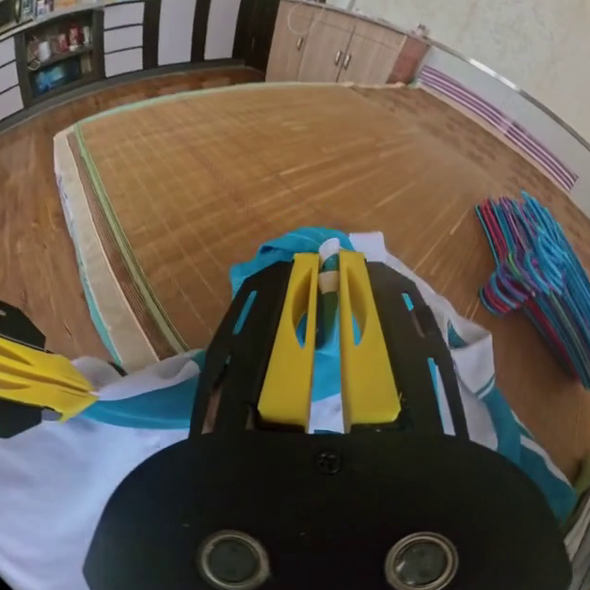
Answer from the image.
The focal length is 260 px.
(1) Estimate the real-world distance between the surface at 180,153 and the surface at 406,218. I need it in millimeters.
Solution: 499
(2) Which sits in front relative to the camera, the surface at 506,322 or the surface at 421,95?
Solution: surface at 506,322
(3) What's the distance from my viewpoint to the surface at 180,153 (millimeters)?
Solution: 473
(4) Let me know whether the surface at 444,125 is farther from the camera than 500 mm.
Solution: yes
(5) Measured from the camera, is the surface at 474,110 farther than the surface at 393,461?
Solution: yes
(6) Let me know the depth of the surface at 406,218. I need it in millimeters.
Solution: 505
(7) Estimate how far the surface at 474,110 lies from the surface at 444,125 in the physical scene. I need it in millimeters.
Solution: 748
